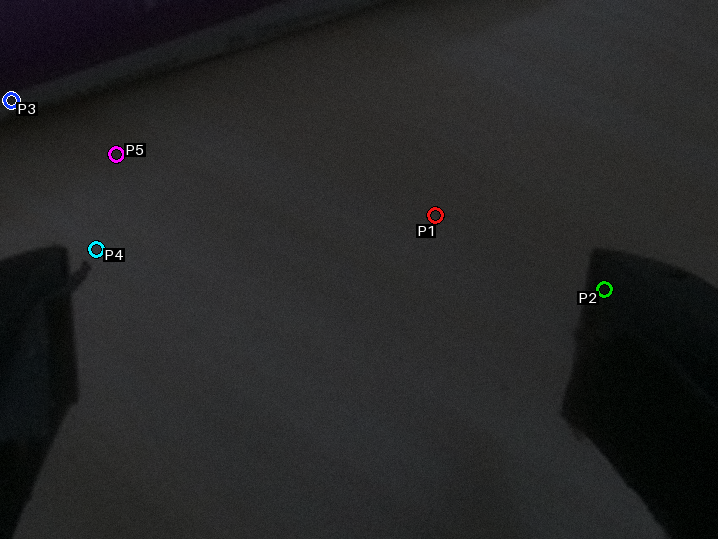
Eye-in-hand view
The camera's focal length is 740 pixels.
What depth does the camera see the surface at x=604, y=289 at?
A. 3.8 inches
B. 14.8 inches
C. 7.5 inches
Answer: A
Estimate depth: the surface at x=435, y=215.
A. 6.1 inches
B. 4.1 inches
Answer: A
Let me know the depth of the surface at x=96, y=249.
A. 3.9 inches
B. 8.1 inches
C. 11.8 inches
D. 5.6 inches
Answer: D
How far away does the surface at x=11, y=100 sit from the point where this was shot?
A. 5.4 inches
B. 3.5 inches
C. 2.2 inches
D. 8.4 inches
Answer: A
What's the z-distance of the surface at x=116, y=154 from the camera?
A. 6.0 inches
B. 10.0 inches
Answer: A
